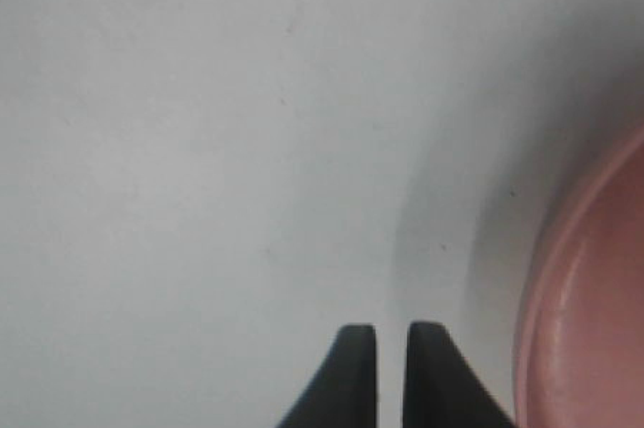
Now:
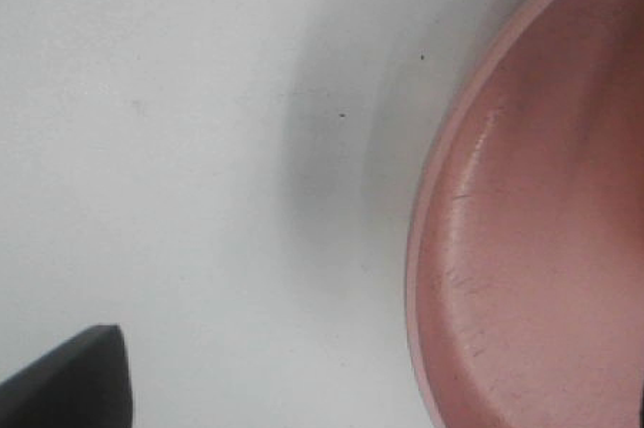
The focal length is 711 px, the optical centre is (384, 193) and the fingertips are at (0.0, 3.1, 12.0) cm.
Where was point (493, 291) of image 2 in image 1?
[592, 397]
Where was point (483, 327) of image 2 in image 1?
out of view
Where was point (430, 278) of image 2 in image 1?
[534, 388]
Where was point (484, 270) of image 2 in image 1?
[585, 381]
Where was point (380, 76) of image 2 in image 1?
[476, 211]
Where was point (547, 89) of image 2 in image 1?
[631, 216]
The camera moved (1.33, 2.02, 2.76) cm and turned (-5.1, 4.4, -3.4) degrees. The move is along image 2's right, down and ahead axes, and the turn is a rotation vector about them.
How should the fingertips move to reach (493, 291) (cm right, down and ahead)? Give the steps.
Match in image 1: (592, 397)
Lens distortion: small
With the camera's turn undone = (592, 397) rotated by (5.1, -4.4, 3.4) degrees = (520, 337)
Shift in y = 337 − 291 = 46 px
Pixels from centre = 337 − 193 = 144 px
Depth = (focal length × move down − pixels from centre × move ahead) / shift = (711 × 2.02 − 144 × 2.76) / 46 = (1436.22 − 397.44) / 46 = 1038.78 / 46 = 22.6 cm
Right of the camera = (x − centre x) × depth / focal length = (493 − 384) × 22.6 / 711 = 3.5 cm
Down from the camera = (y − centre y) × depth / focal length = (291 − 193) × 22.6 / 711 = 3.1 cm
From the fingertips = (right, down, depth) − fingertips = (3.5, 3.1, 22.6) − (0.0, 3.1, 12.0) = (3.5, 0.0, 10.6) cm
Would the fingertips close on that exact spot? no
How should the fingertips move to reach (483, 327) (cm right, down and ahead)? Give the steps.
Match in image 1: out of view, so can't triangulate
Depth ≈ 22.0 cm
Right of the camera = (x − centre x) × depth / focal length = (483 − 384) × 22.0 / 711 = 3.1 cm
Down from the camera = (y − centre y) × depth / focal length = (327 − 193) × 22.0 / 711 = 4.1 cm
From the fingertips = (right, down, depth) − fingertips = (3.1, 4.1, 22.0) − (0.0, 3.1, 12.0) = (3.1, 1.0, 10.0) cm
Would the fingertips close on that exact spot? no
